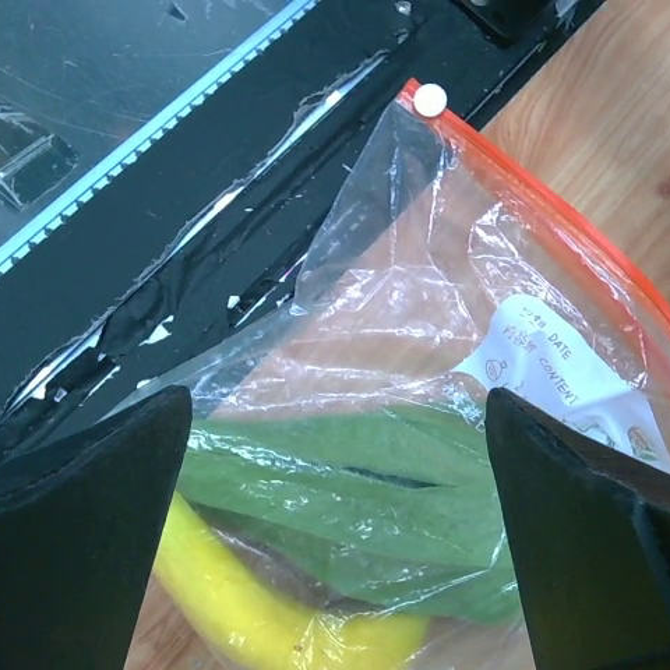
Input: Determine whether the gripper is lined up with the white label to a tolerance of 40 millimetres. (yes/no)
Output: no
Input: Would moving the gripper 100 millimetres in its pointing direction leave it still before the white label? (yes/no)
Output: no
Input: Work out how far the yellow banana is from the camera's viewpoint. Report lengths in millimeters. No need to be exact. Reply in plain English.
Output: Seen from the camera, the yellow banana lies at a depth of 217 millimetres.
